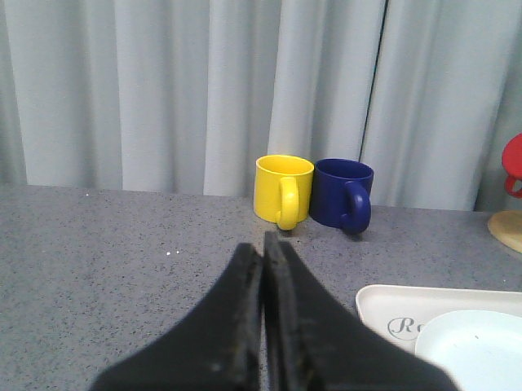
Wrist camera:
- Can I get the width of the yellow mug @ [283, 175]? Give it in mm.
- 85 mm.
